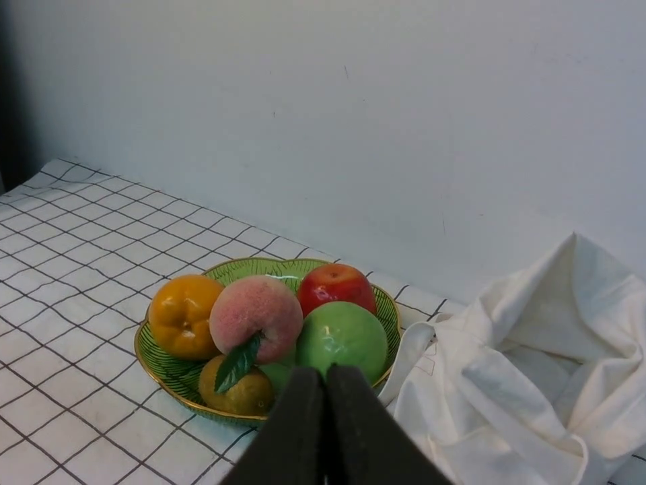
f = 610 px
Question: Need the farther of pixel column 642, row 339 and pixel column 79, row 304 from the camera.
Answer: pixel column 79, row 304

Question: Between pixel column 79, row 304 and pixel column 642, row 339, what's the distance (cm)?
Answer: 55.8

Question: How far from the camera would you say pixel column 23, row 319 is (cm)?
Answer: 64.2

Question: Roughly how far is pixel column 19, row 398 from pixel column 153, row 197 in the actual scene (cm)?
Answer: 43.0

